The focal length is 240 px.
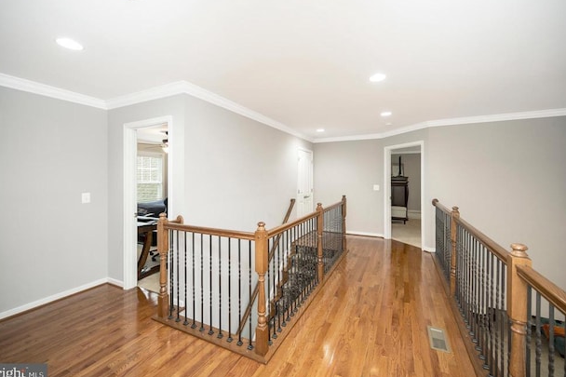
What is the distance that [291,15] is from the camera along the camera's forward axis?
1.65 m

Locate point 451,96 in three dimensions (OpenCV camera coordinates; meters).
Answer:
(2.28, -1.24, 3.30)

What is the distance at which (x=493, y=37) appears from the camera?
6.37 ft

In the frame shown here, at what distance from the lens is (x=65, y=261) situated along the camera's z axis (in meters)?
3.05

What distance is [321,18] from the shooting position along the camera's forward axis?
1.69 meters

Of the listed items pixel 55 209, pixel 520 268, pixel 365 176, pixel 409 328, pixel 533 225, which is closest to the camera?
pixel 520 268

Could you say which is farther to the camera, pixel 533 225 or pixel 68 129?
pixel 533 225

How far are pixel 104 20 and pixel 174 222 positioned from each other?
180 centimetres

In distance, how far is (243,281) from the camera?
3805 millimetres

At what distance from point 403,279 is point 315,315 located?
1.65 meters

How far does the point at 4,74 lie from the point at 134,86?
3.89 ft

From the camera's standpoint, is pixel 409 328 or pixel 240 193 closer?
pixel 409 328

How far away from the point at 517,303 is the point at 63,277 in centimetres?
435

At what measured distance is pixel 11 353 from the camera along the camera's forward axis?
6.78 feet

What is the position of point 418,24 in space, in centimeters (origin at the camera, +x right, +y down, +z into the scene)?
(98, -119, 177)

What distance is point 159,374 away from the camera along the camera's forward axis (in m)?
1.81

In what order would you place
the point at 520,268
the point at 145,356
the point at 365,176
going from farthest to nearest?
1. the point at 365,176
2. the point at 145,356
3. the point at 520,268

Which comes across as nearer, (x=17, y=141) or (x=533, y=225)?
(x=17, y=141)

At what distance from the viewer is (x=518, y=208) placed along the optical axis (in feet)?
13.8

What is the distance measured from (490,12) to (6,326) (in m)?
4.98

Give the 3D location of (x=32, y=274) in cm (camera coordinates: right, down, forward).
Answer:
(-286, 97, 277)

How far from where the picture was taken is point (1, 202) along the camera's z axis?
256 centimetres

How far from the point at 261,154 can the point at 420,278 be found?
3134 millimetres
